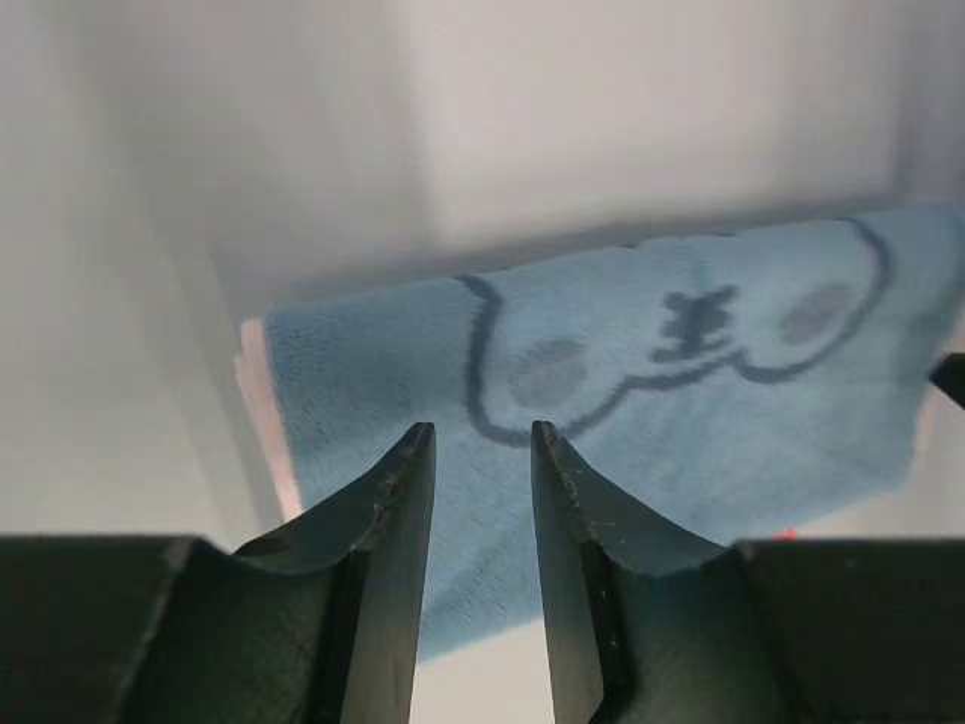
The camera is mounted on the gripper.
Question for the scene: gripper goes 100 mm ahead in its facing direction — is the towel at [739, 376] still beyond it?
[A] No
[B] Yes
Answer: A
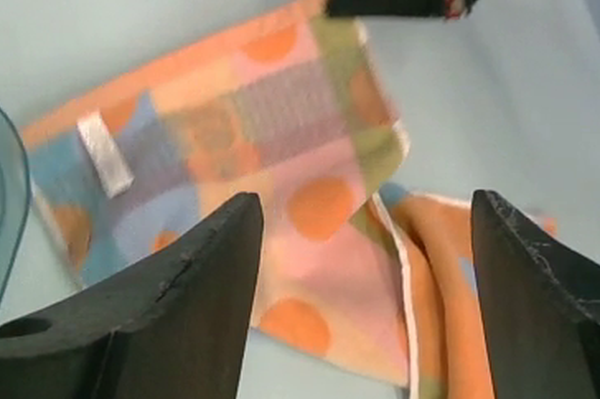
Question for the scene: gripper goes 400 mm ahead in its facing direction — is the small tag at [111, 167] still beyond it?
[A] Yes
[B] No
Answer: B
